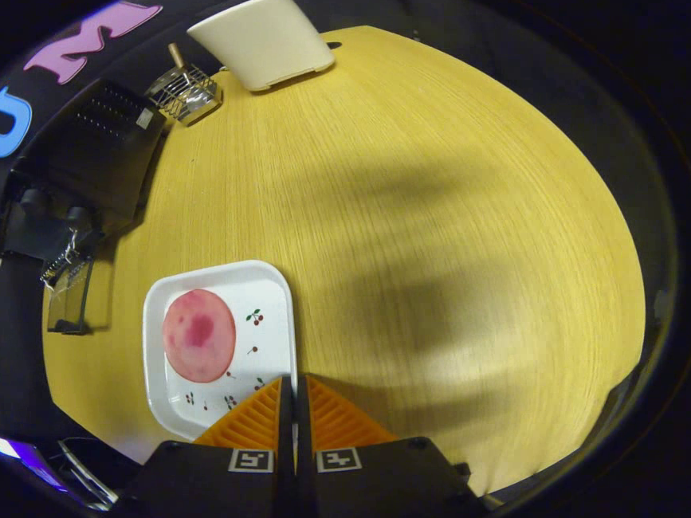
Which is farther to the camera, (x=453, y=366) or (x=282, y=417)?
(x=453, y=366)

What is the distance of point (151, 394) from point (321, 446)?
185 millimetres

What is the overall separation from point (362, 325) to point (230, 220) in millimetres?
144

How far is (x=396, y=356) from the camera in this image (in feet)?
0.454

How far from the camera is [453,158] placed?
6.61 inches

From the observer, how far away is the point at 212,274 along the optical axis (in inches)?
6.77

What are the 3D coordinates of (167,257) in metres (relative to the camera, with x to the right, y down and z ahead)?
(-0.171, -0.004, 0.212)

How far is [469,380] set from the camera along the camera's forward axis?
0.123 meters

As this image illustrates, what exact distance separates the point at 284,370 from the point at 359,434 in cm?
8.2

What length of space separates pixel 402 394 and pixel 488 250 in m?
0.108

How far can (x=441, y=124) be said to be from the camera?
0.590 feet

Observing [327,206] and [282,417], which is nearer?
[282,417]

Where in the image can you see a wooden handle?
[178,56]

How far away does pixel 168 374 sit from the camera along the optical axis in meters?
0.168

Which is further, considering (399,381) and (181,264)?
(181,264)

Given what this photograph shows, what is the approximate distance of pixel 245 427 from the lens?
80 millimetres

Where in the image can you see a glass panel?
[70, 296]

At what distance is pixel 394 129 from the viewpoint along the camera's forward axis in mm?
189

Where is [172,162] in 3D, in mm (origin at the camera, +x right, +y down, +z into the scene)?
(-220, -155, 269)
